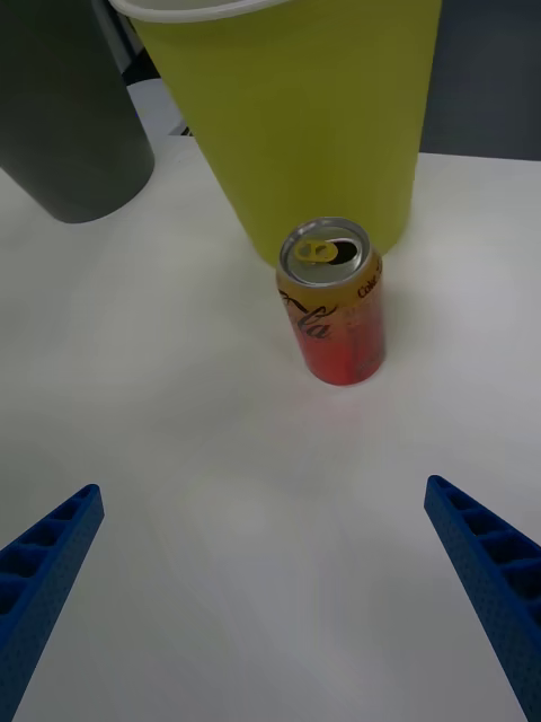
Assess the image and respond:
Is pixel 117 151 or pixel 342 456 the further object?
pixel 117 151

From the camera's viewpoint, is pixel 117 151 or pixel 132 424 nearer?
pixel 132 424

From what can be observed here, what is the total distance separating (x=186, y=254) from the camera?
46.3 centimetres

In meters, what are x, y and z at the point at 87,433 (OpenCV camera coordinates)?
(-0.150, 0.058, 0.371)

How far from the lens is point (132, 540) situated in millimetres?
312

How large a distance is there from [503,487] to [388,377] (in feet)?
0.348

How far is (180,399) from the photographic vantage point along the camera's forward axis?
367mm

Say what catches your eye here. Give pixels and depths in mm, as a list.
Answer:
- green bin [303,114]: 257 mm
- can [333,304]: 248 mm

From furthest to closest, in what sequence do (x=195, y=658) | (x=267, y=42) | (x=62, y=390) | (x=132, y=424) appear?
(x=62, y=390), (x=132, y=424), (x=195, y=658), (x=267, y=42)

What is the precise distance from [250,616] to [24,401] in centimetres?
28.4

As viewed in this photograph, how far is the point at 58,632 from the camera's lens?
29.3cm

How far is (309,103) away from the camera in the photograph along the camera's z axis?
0.250m

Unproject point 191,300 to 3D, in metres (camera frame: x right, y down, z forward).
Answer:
(-0.072, -0.061, 0.426)

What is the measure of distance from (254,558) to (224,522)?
1.26 inches

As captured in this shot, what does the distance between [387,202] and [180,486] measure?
0.878 ft

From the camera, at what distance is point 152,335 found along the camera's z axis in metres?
0.414

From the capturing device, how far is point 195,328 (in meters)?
0.406

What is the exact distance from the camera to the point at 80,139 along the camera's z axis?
457 mm
